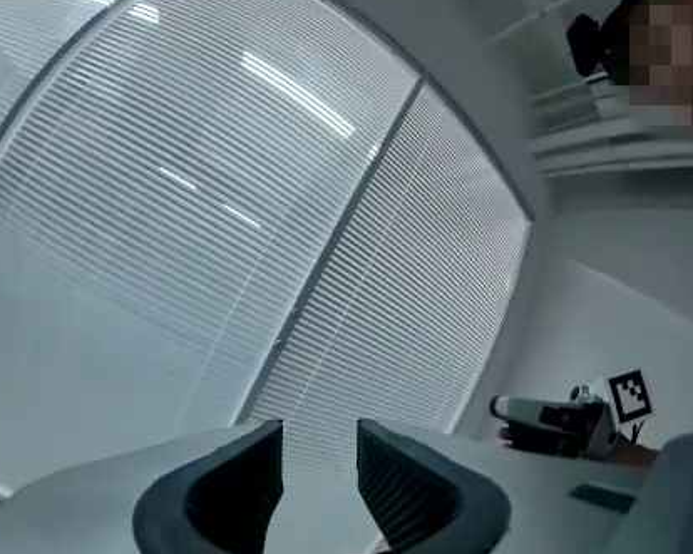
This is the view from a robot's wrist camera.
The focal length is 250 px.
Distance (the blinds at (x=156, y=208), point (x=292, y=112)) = 53 cm
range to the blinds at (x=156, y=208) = 59 cm
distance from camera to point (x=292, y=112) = 77 cm
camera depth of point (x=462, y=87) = 115 cm
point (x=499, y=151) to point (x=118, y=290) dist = 187 cm
